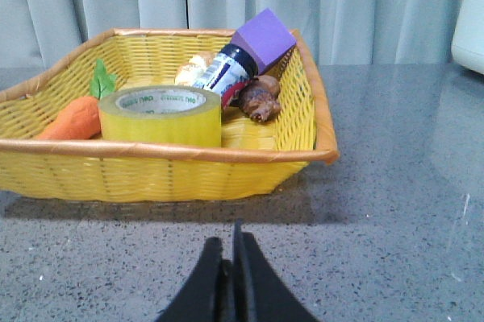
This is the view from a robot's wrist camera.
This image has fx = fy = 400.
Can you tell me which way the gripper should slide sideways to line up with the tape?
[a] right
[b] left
b

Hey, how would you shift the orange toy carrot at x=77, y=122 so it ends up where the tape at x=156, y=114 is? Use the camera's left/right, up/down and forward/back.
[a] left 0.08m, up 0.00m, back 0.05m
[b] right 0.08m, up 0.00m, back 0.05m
b

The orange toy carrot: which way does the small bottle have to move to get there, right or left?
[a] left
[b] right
a

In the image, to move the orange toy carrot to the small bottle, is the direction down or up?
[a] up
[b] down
a

